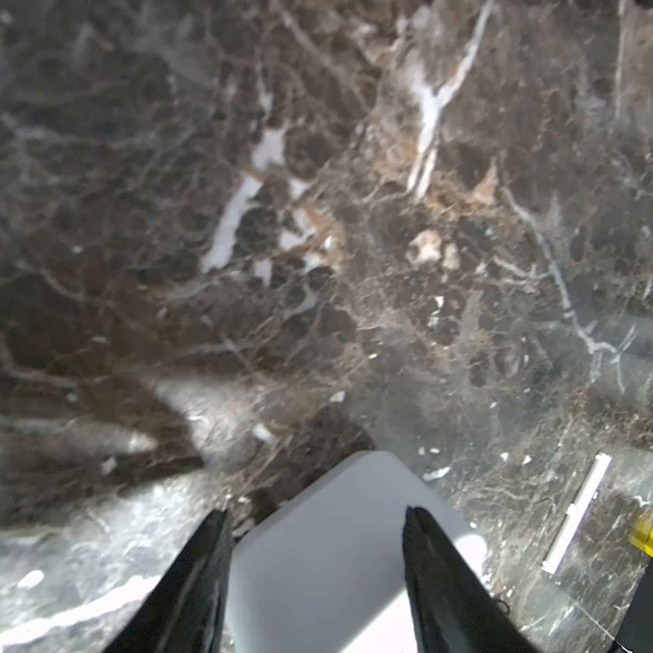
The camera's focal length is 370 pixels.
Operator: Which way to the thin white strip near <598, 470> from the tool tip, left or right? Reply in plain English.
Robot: I'd say right.
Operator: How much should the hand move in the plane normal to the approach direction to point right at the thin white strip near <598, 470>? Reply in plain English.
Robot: Move the gripper 226 mm right and 142 mm down.
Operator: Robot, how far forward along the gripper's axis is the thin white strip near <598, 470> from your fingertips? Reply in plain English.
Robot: 143 mm along the approach axis.
